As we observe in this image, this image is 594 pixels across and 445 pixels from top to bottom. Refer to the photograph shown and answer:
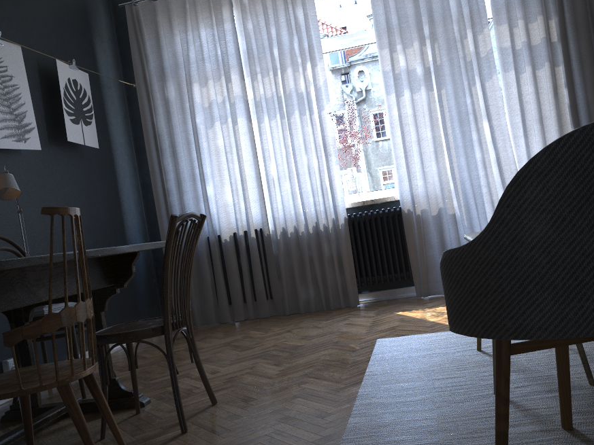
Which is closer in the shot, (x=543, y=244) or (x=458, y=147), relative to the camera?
(x=543, y=244)

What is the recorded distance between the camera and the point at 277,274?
16.3 feet

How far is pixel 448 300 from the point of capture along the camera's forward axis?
4.99ft

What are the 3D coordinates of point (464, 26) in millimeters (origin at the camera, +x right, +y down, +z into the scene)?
(1264, -1483, 4575)

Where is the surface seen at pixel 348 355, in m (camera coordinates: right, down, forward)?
(0.27, 0.69, 3.08)

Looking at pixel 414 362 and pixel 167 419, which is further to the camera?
pixel 414 362

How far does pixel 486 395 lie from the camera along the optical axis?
82.1 inches

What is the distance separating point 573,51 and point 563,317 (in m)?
3.80

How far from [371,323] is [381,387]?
1564 millimetres

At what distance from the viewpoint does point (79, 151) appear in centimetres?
452

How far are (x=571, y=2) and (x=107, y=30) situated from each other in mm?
3738

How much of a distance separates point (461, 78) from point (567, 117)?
830 millimetres

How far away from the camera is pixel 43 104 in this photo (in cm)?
417

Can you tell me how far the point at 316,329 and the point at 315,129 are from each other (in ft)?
5.46

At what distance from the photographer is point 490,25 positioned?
496cm

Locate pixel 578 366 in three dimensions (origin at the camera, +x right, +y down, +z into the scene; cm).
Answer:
(107, 55, 224)

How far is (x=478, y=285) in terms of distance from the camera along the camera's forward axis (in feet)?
4.62

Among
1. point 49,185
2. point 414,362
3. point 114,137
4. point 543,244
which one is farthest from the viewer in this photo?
point 114,137

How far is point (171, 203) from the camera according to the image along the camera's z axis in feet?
17.0

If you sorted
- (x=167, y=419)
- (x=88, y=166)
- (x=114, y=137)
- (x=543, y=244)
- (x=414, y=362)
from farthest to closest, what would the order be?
(x=114, y=137), (x=88, y=166), (x=414, y=362), (x=167, y=419), (x=543, y=244)

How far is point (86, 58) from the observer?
190 inches

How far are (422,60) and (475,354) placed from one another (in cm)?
273

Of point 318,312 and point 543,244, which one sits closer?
point 543,244
